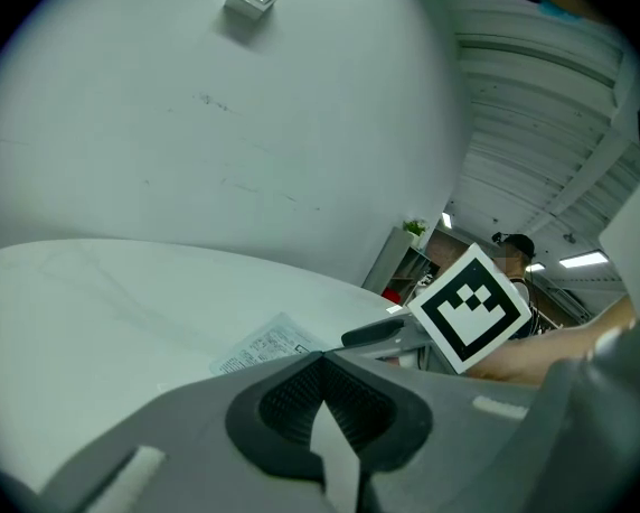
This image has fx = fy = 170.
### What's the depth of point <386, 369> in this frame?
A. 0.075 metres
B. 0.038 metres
A.

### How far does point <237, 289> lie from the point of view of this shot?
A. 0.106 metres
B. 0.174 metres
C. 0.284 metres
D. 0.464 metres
C.

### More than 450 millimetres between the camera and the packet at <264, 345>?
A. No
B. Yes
A.

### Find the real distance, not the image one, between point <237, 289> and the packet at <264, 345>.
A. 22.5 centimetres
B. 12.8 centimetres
B.

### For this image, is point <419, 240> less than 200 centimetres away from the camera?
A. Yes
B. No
A.

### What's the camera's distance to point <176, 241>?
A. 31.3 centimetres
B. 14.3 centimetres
A.

